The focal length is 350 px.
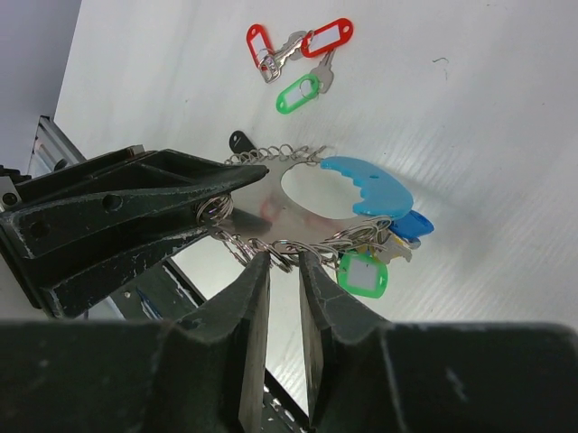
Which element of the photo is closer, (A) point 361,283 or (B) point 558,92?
(A) point 361,283

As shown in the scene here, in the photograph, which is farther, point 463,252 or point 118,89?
point 118,89

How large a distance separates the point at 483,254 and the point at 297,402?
0.21 m

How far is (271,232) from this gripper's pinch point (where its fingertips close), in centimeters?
2.5

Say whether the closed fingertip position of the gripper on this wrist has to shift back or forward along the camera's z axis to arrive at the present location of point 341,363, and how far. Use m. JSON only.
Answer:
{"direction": "back", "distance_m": 0.102}

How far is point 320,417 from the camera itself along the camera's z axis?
0.08m

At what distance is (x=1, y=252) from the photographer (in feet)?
0.54

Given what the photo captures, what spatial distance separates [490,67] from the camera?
0.23 m

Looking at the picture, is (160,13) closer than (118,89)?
Yes

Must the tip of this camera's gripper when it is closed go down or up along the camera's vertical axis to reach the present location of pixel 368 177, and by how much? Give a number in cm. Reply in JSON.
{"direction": "up", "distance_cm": 4.3}

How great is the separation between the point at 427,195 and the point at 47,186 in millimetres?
238

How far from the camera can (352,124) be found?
288 millimetres

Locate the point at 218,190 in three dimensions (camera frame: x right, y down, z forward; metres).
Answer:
(-0.037, -0.014, 0.186)

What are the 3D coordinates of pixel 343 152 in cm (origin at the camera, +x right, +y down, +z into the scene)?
(4.6, -5.4, 29.3)

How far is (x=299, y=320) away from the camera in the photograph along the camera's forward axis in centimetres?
32.1

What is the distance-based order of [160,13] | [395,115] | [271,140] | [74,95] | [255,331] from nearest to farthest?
[255,331], [395,115], [271,140], [160,13], [74,95]

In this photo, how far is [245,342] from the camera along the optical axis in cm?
6.4

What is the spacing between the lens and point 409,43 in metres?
0.26

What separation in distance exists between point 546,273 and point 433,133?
4.51 inches

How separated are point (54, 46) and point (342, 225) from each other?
0.71 m

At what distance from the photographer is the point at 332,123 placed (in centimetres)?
29.9

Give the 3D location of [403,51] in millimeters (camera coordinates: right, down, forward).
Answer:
(86, -125, 263)

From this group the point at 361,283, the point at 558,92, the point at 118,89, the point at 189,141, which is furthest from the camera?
the point at 118,89

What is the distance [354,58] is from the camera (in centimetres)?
28.6

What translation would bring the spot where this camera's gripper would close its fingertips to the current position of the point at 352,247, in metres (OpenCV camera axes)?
(0.032, -0.003, 0.016)

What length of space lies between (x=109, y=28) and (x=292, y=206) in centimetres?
50.5

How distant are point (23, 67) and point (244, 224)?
0.68m
